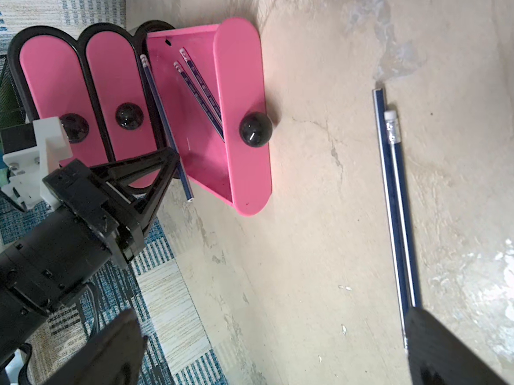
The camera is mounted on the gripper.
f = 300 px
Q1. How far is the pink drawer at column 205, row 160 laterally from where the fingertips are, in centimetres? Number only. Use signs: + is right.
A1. -9.9

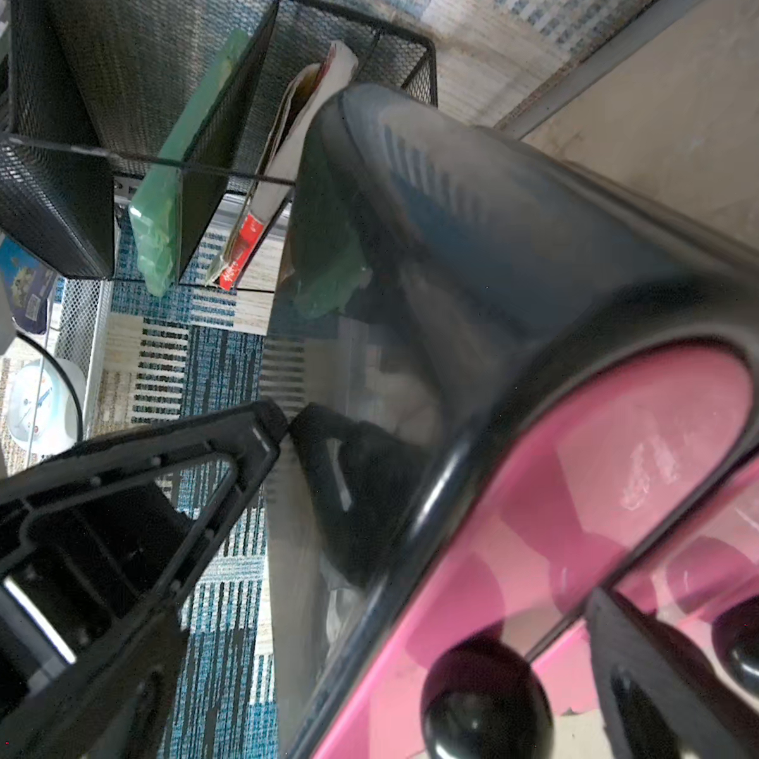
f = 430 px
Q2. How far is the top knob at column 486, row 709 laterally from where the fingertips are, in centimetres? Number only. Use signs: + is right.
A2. 2.3

